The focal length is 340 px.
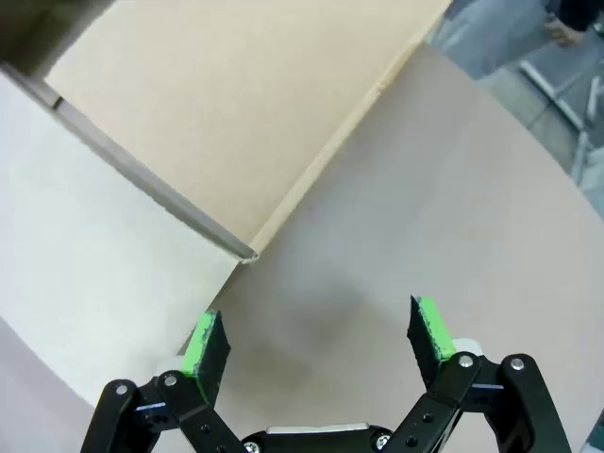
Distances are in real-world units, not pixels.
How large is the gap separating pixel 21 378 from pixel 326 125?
1.028 feet

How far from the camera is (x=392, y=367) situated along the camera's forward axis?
24.3 cm

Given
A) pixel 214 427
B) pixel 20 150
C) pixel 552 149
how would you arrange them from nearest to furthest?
pixel 214 427 → pixel 20 150 → pixel 552 149

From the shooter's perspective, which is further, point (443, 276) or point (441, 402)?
point (443, 276)

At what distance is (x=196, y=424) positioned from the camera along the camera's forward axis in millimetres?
78

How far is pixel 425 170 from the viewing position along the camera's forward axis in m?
0.264

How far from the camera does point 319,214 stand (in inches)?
9.83

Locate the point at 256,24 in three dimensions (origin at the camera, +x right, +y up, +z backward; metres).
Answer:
(-0.020, 0.093, -0.132)

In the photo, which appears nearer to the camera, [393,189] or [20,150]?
[20,150]

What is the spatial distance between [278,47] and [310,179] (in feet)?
0.200

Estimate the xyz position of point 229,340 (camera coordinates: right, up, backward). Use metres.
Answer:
(-0.051, -0.075, -0.233)

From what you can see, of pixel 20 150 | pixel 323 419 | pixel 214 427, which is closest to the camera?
pixel 214 427

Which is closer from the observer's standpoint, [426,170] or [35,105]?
[35,105]

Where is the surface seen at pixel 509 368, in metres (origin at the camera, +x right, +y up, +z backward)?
(0.063, -0.041, -0.086)

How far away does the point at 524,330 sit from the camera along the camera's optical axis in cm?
26.1

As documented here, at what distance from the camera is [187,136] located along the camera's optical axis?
13.2cm

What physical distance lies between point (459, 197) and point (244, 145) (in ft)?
0.660

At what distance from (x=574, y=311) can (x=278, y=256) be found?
0.308m

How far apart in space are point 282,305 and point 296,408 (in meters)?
0.079

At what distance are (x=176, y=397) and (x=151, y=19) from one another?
15.4cm

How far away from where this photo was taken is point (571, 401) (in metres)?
0.260

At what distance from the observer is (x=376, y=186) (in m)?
0.257

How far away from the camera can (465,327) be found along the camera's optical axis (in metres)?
0.254
